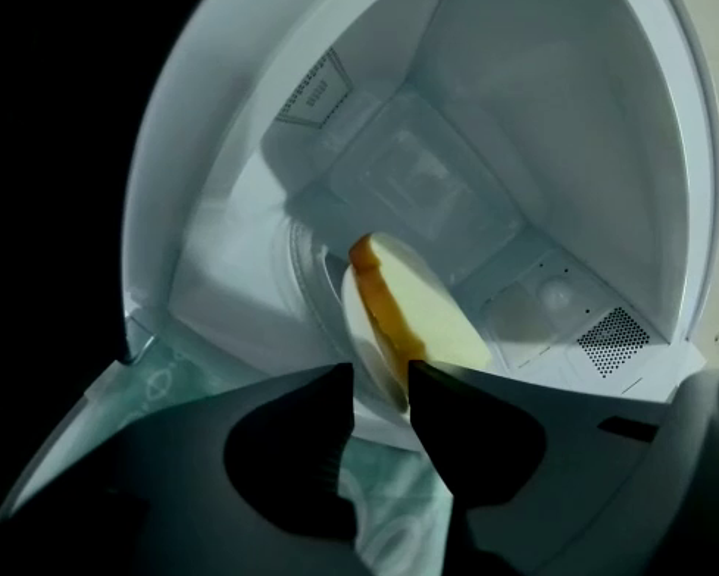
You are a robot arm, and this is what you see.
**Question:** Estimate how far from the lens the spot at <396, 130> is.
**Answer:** about 232 millimeters

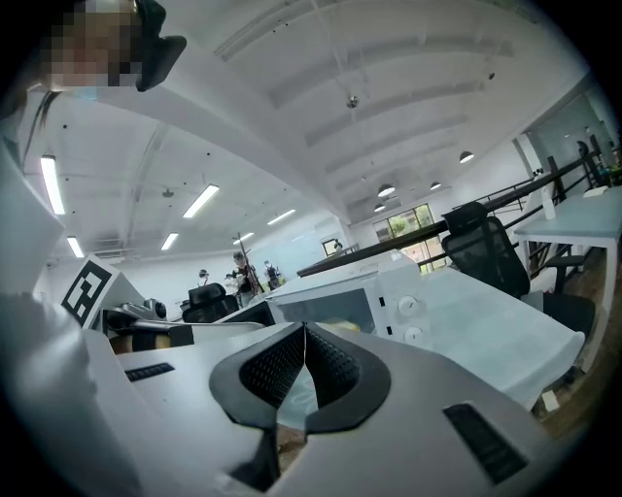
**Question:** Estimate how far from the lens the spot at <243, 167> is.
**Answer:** about 2925 millimeters

